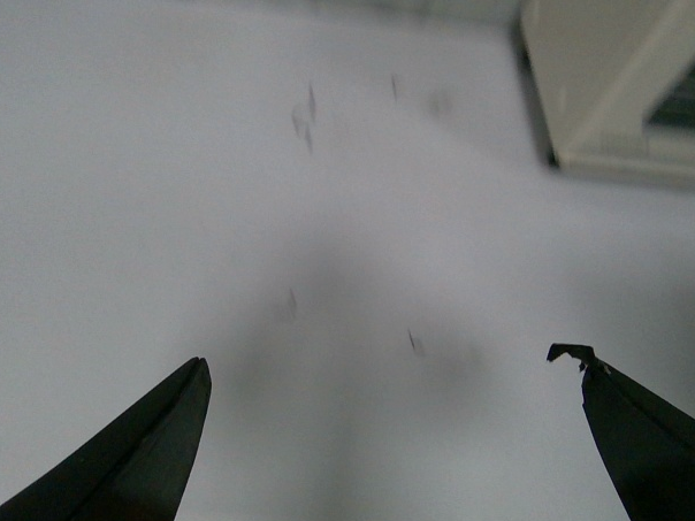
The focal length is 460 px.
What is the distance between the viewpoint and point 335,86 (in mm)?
397

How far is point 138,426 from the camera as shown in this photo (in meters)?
0.08

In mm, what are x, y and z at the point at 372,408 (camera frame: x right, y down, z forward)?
(14, 84, 260)

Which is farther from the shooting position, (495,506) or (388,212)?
(388,212)

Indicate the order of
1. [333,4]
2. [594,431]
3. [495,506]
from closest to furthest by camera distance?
[594,431] < [495,506] < [333,4]

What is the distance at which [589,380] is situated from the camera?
0.10 m

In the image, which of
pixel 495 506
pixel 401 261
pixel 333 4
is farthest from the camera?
pixel 333 4

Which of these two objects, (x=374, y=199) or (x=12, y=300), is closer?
(x=12, y=300)

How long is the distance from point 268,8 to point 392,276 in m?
0.31

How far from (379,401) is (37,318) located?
20.5cm

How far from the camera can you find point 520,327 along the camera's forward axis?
29.7cm

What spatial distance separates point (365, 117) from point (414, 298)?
16.8 centimetres

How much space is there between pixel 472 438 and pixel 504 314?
86 mm

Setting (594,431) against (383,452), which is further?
(383,452)

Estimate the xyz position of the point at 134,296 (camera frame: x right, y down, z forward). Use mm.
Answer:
(-130, 22, 277)

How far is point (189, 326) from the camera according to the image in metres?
0.27

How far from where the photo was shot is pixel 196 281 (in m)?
0.29

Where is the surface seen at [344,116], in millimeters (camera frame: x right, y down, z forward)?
(-2, -119, 381)

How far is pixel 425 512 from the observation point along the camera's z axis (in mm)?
236

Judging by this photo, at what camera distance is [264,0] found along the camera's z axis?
0.45 meters

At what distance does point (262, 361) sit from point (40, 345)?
0.412 ft

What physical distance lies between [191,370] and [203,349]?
0.600 feet

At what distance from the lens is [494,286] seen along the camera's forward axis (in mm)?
312
